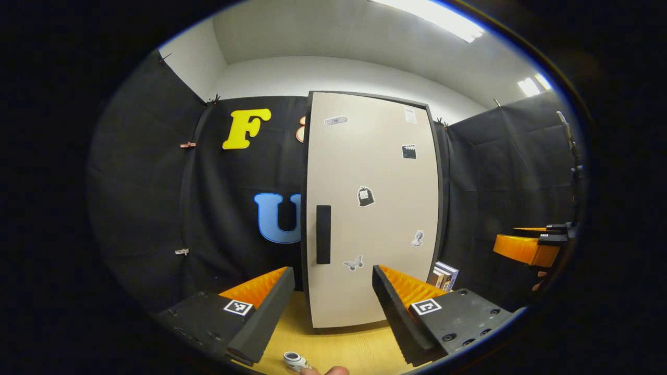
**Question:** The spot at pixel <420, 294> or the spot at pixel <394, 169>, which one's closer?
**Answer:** the spot at pixel <420, 294>

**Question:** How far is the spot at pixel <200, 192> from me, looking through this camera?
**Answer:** 77.5 centimetres

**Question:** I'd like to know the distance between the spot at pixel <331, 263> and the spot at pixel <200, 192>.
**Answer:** 91.2 centimetres

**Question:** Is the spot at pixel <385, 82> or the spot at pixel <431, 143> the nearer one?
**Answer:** the spot at pixel <431, 143>

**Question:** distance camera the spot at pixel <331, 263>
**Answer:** 34.1 centimetres

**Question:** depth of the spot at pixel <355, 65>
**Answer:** 107.5 centimetres

